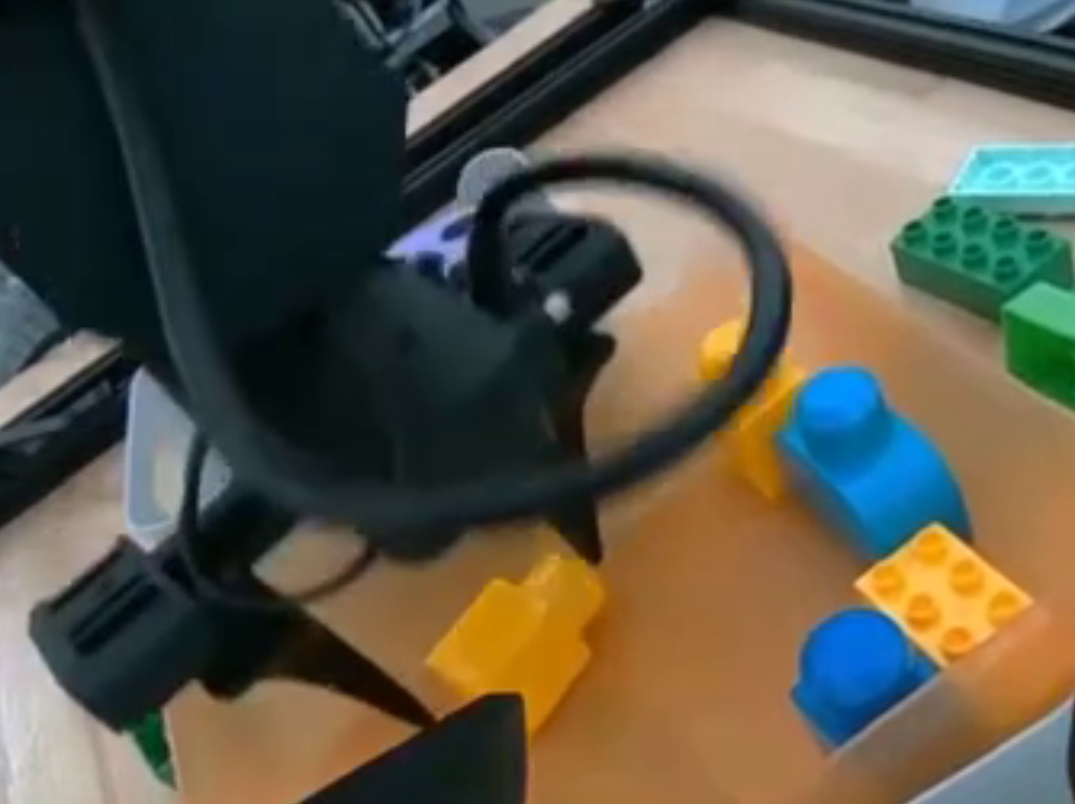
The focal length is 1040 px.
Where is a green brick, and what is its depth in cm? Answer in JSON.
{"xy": [970, 255], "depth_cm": 37.9}
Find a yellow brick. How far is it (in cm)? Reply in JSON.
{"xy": [934, 590], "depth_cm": 29.7}
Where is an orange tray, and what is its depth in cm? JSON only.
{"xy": [693, 792], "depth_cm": 31.0}
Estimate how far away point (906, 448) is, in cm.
31.5
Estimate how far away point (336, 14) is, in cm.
16.4
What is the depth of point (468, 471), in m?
0.22
